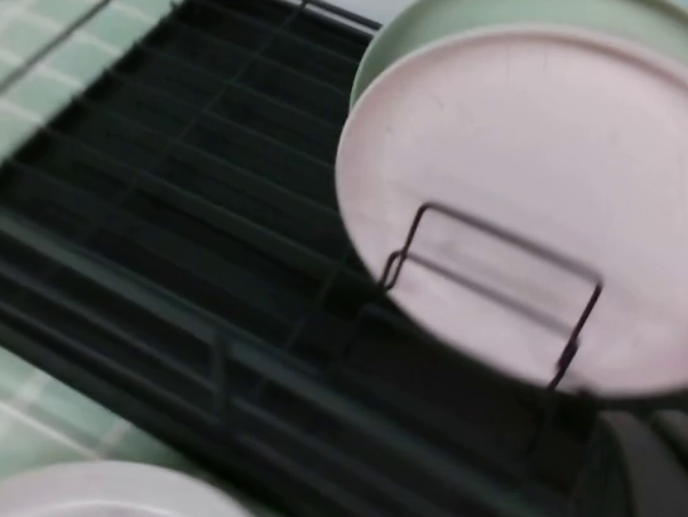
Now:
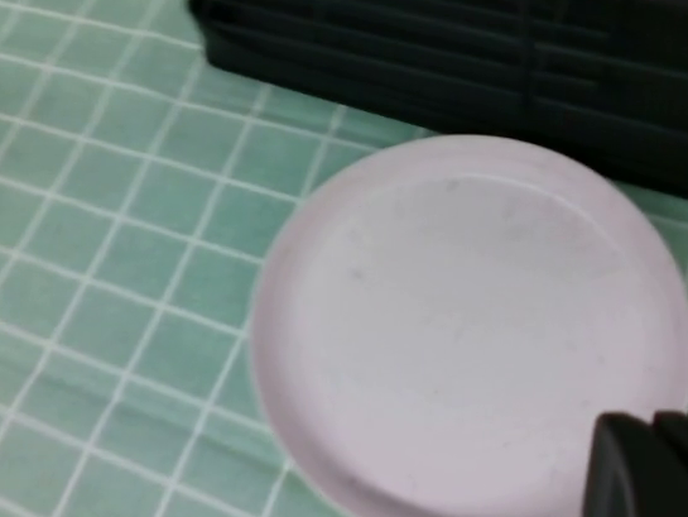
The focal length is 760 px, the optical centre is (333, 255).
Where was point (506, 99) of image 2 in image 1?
[218, 412]
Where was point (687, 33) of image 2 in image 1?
[407, 376]
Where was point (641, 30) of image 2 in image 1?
[366, 363]
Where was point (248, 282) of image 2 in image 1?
out of view
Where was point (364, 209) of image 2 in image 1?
out of view
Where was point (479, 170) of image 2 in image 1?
[168, 491]
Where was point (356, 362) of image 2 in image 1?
out of view
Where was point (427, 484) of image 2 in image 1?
out of view
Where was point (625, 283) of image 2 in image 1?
out of view
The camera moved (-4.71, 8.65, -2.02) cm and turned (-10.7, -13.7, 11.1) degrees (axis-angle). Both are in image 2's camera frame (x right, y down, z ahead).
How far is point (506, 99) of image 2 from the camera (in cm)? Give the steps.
Match in image 1: (218, 412)
Lens distortion: small
Without the rotation = (218, 412) rotated by (10.7, 13.7, -11.1) degrees = (419, 269)
Parallax in y = 269 - 99 = 170 px
Pixels from centre = 269 - 255 = 14 px
Depth = (focal length * move down - pixels from centre * move ahead) / parallax = (760 * 8.65 - 14 * (-2.02)) / 170 = (6574 - (-28.28)) / 170 = 6602.28 / 170 = 38.8 cm
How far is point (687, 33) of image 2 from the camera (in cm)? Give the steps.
Match in image 1: (407, 376)
Lens distortion: small
Without the rotation = (407, 376) rotated by (10.7, 13.7, -11.1) degrees = (606, 201)
Parallax in y = 201 - 33 = 168 px
Pixels from centre = 201 - 255 = -54 px
Depth = (focal length * move down - pixels from centre * move ahead) / parallax = (760 * 8.65 - (-54) * (-2.02)) / 168 = (6574 - 109.08) / 168 = 6464.92 / 168 = 38.5 cm
